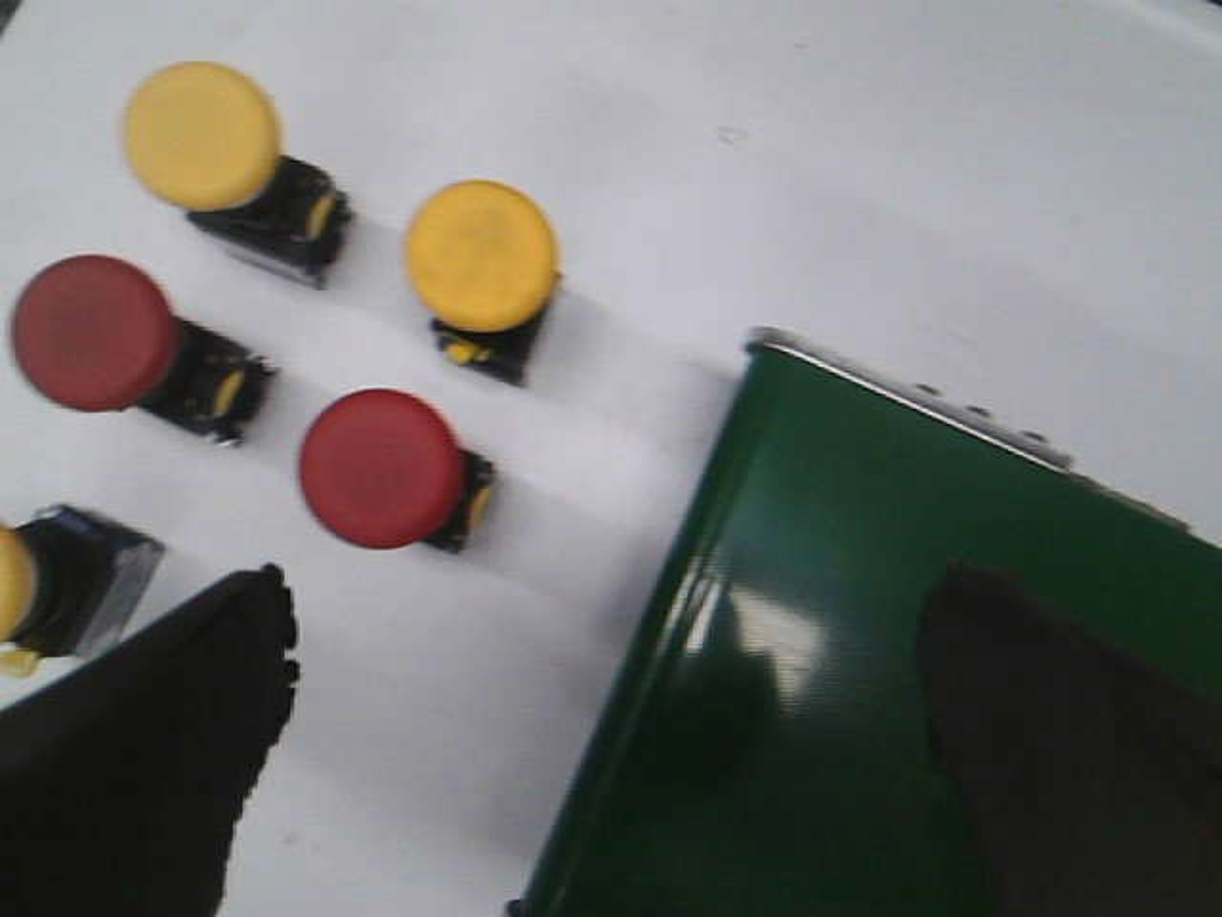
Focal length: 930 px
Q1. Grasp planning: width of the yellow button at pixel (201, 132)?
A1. approx. 0.036 m

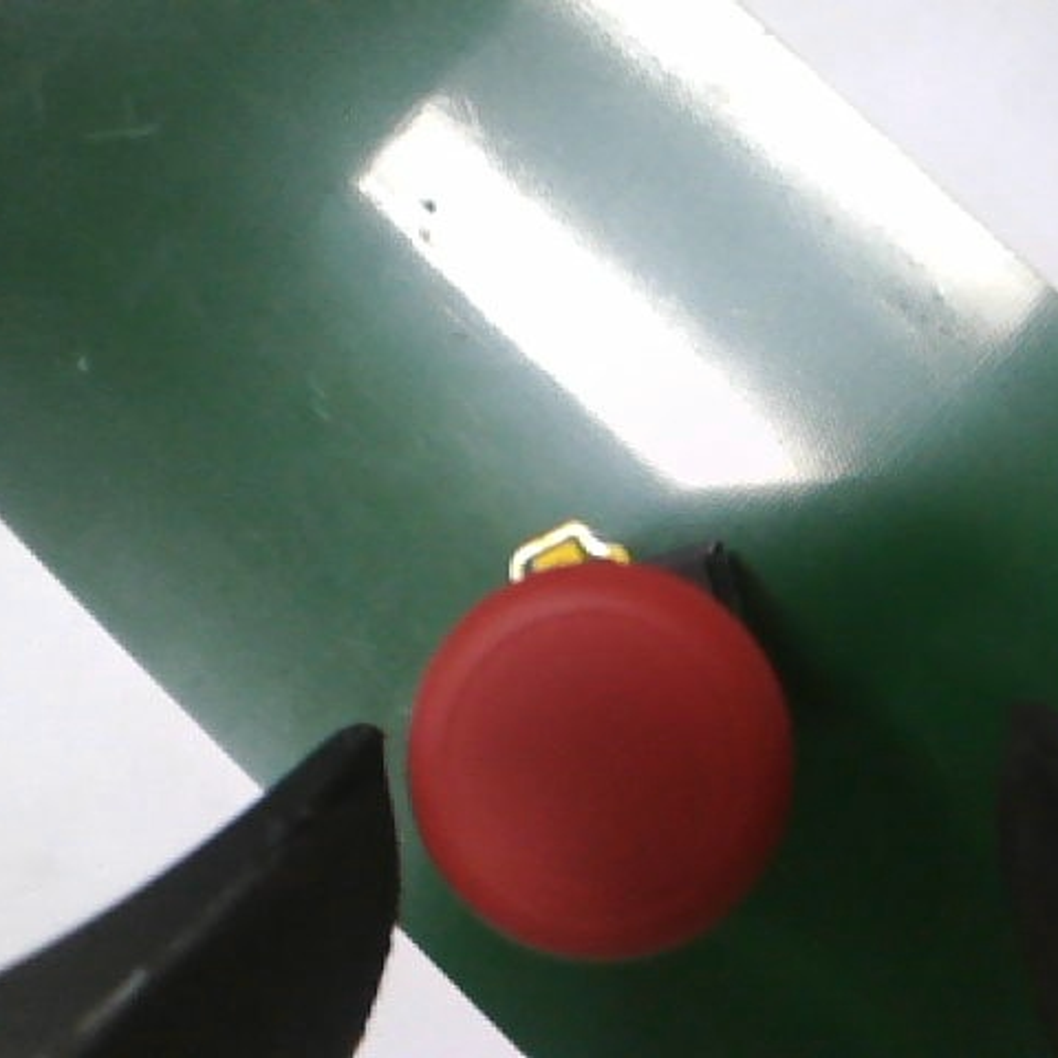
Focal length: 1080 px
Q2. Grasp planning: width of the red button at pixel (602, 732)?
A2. approx. 0.034 m

